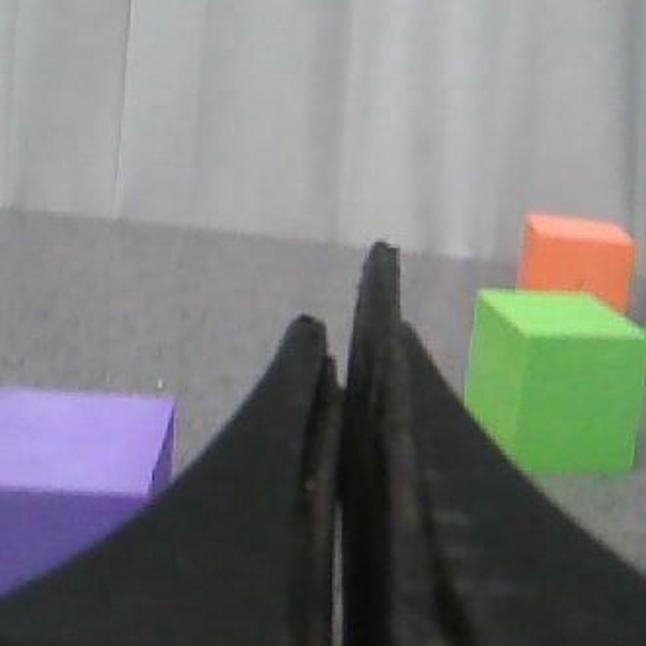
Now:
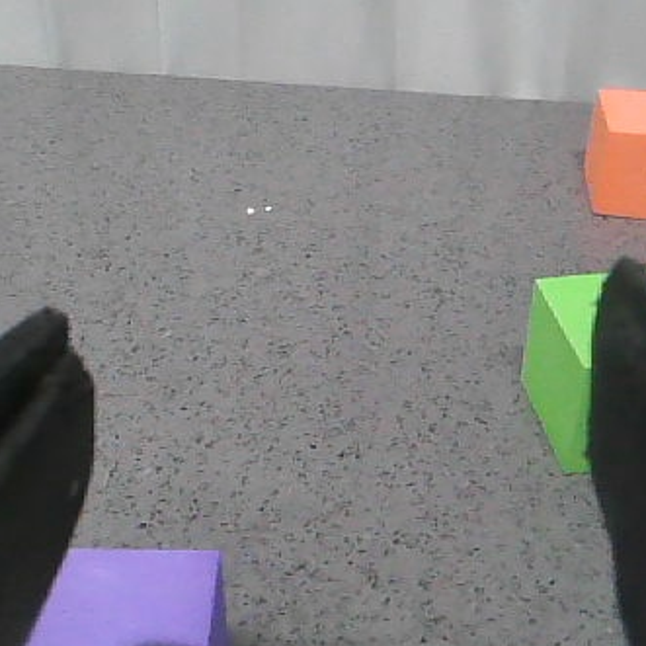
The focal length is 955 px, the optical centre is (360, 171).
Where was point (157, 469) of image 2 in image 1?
hidden
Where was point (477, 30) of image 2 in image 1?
[415, 187]
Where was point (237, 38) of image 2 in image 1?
[190, 184]
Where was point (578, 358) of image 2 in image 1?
[522, 330]
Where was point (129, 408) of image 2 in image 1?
hidden
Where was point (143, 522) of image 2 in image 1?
hidden
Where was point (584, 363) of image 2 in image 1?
[527, 332]
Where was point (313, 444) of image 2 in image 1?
hidden
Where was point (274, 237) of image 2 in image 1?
[219, 313]
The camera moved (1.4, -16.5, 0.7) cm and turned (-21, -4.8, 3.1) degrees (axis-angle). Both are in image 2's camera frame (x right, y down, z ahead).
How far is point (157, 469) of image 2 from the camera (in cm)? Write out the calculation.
In image 1: hidden, so can't triangulate
Estimated depth ≈ 41.8 cm
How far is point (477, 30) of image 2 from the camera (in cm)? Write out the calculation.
In image 1: (415, 187)
Lens distortion: small
With the camera's turn undone = (415, 187) rotated by (21, 4.8, -3.1) degrees = (494, -185)
Disparity in y = -185 - 30 = -215 px
Pixels from centre = -185 - 171 = -356 px
Depth = (focal length · move down - pixels from centre · move ahead) / disparity = (955 · (-16.5) - (-356) · 0.7) / (-215) = (-15757.5 - (-249.2)) / (-215) = -15508.3 / (-215) = 72.1 cm
